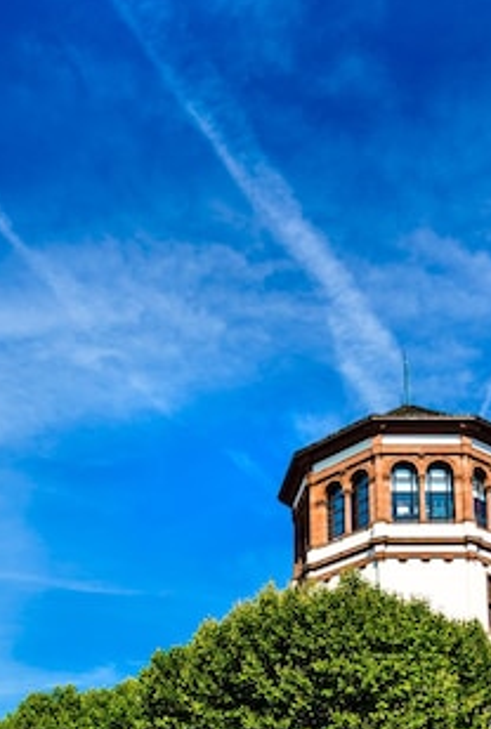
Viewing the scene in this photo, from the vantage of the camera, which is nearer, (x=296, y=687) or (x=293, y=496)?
(x=296, y=687)

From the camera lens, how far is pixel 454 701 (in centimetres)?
4086

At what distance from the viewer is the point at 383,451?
58.6 metres

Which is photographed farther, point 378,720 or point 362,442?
point 362,442

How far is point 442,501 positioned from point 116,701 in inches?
721

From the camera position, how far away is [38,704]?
51.8 metres

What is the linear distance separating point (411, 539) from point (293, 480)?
33.8 ft

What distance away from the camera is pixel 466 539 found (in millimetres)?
56471

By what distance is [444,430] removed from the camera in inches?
2319

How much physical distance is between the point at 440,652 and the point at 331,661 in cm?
488

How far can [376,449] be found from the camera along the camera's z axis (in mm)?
58533

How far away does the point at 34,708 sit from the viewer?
51515mm

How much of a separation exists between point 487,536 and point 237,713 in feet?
68.0

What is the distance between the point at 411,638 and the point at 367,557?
1535 cm

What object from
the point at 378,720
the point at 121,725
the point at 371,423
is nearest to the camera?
the point at 378,720

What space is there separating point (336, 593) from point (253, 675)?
4.58 meters

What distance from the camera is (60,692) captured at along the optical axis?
52396 mm

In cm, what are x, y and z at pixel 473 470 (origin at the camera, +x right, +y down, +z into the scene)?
(1084, 511, 5863)

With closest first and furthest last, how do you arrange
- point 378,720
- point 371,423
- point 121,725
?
1. point 378,720
2. point 121,725
3. point 371,423

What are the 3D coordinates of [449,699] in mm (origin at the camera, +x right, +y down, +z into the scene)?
(6878, 11275, 40620)

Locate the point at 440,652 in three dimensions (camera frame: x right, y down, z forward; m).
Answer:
(6.89, 10.18, 42.85)

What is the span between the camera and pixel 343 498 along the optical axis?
60219 mm

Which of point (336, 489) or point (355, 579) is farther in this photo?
point (336, 489)
